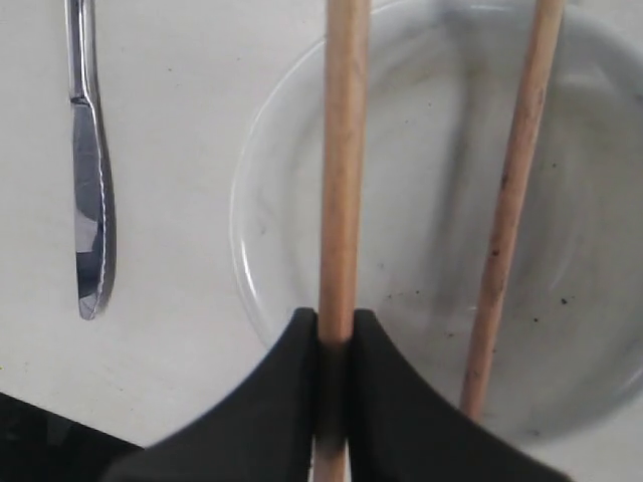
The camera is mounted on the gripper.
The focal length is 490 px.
Question: between the point at (19, 315) and the point at (640, 269) which is further from camera
[A] the point at (19, 315) [B] the point at (640, 269)
Answer: A

Question: please estimate depth for the knife at pixel (88, 192)
[A] 0.222 m [B] 0.122 m
Answer: A

Question: Of the point at (590, 437) and the point at (181, 331), is the latter farther from the camera?
[A] No [B] Yes
Answer: B

Question: How much distance separates the camera from the point at (588, 304)?
[A] 0.105 m [B] 0.170 m
Answer: B

